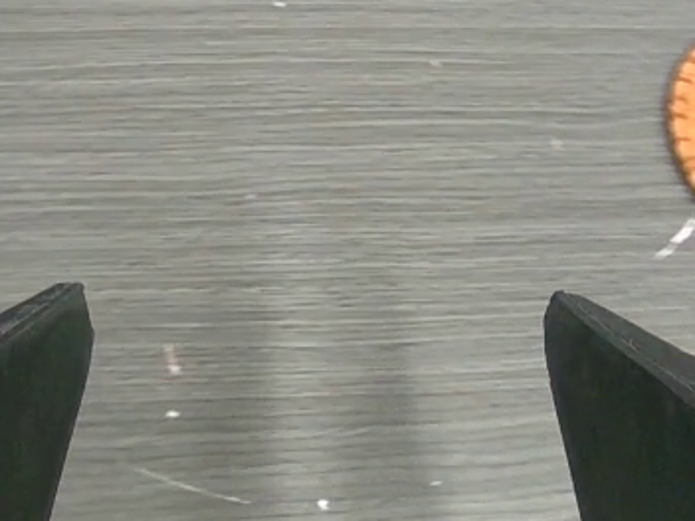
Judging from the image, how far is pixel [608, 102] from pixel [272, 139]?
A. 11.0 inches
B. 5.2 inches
B
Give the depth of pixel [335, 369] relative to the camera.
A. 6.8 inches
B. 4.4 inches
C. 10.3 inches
C
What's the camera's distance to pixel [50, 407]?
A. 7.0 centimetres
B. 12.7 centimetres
B
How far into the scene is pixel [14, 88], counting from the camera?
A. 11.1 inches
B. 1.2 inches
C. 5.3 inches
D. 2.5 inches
A
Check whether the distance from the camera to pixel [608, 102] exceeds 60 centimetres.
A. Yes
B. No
B
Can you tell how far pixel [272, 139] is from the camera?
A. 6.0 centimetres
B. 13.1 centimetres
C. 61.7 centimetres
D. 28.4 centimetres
D
